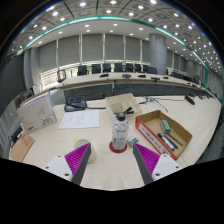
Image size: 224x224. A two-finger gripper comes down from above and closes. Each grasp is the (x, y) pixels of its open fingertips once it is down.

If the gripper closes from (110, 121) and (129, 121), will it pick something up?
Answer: Yes

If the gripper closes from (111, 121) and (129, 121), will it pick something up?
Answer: Yes

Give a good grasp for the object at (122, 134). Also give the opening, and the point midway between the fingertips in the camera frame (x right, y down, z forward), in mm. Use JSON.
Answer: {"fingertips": [[110, 122], [130, 121]], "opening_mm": 72, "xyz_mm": [29, 39, 312]}

